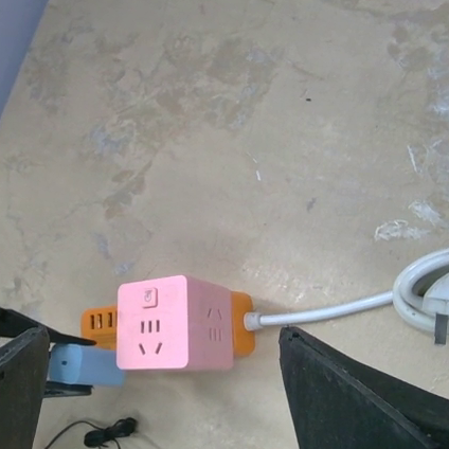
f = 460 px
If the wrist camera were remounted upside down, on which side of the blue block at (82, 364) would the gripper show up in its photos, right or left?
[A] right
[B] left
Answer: B
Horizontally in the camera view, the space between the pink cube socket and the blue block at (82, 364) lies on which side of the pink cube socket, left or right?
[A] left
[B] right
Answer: A
